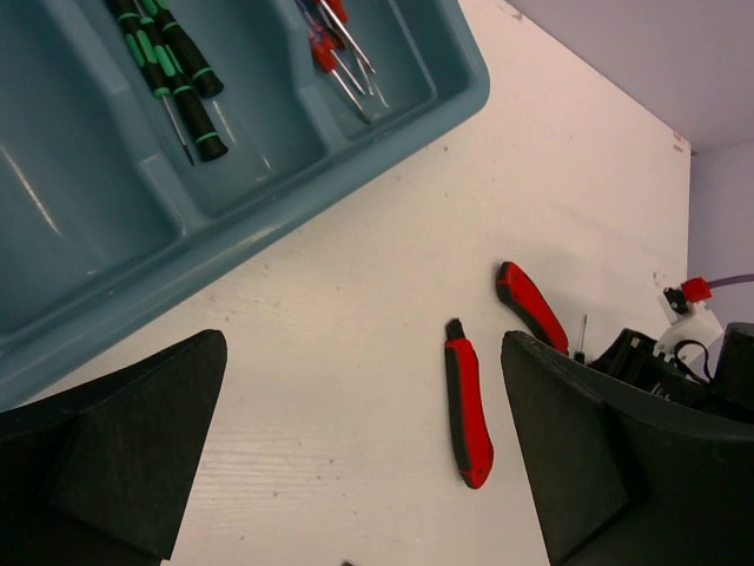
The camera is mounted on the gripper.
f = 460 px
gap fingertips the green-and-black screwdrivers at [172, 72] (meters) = 0.258
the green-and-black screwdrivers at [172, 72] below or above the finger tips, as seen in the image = above
